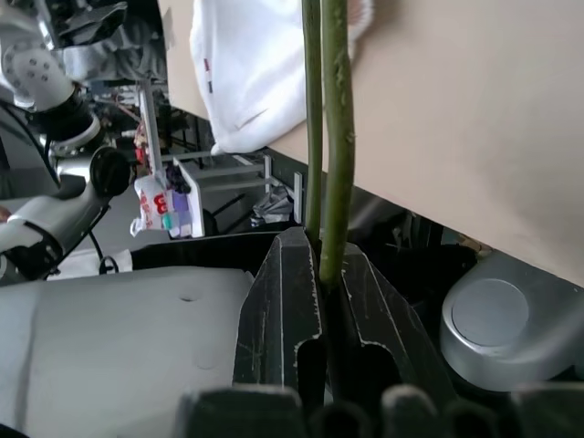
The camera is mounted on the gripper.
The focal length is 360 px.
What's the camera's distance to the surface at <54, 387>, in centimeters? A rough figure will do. 22 centimeters.
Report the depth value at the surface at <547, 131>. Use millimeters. Around 126 millimeters.
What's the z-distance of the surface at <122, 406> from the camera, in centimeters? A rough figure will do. It's 22 centimeters away.
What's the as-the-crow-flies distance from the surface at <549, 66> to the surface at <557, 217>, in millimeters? It comes to 53 millimeters.
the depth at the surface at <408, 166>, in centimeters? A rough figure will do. Estimated at 19 centimeters.
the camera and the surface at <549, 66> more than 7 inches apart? no
